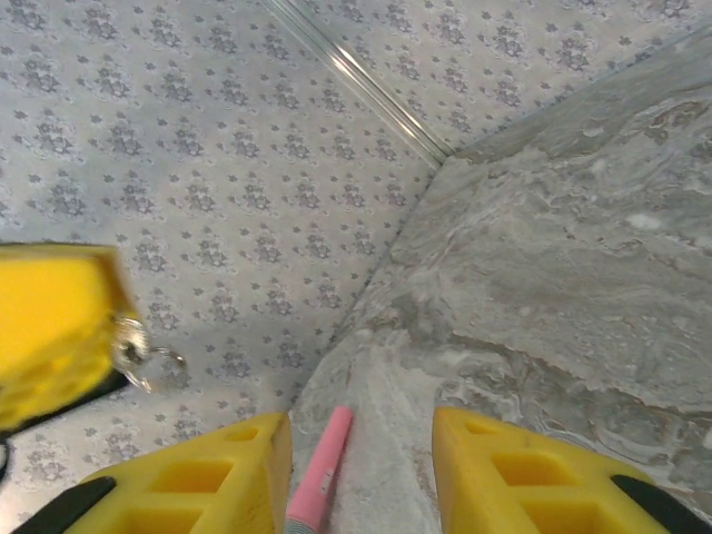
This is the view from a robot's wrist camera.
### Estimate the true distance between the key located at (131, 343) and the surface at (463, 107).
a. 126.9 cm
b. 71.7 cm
b. 71.7 cm

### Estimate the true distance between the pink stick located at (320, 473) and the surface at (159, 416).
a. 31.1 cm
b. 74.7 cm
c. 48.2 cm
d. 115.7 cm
a. 31.1 cm

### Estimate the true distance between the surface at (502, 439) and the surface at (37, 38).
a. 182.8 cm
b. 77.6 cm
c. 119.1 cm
b. 77.6 cm

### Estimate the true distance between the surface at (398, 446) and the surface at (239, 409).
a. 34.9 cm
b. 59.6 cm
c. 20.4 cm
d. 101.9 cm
a. 34.9 cm

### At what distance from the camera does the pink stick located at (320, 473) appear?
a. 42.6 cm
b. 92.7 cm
a. 42.6 cm

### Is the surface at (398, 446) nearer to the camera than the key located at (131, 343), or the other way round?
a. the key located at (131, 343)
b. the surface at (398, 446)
a. the key located at (131, 343)

